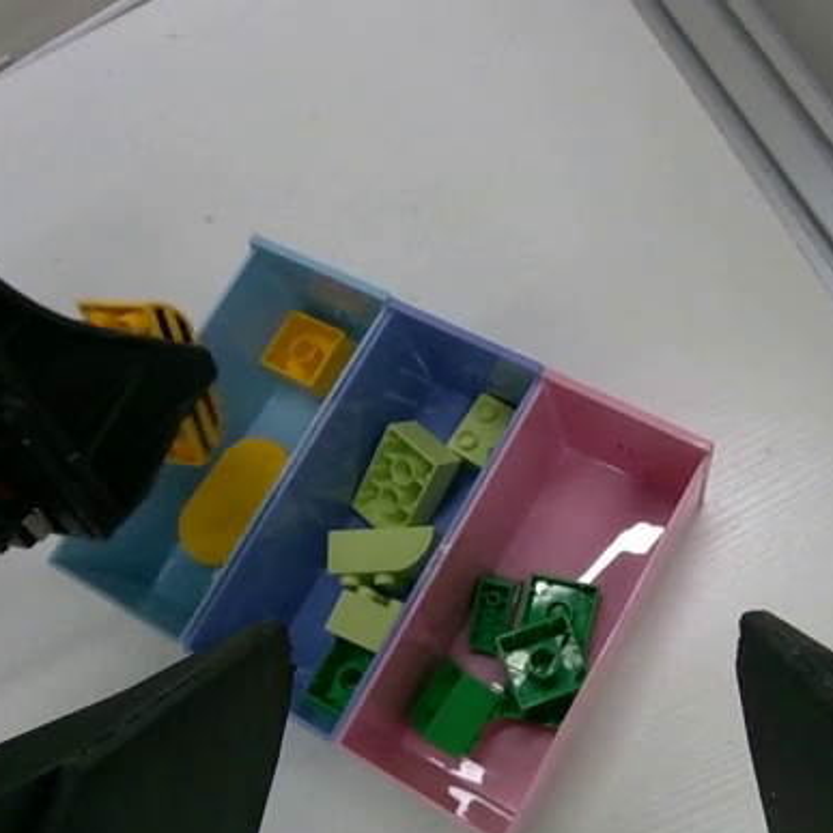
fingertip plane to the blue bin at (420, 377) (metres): 0.23
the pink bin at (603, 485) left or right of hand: right
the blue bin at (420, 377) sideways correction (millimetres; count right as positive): -52
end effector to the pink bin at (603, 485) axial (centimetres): 19
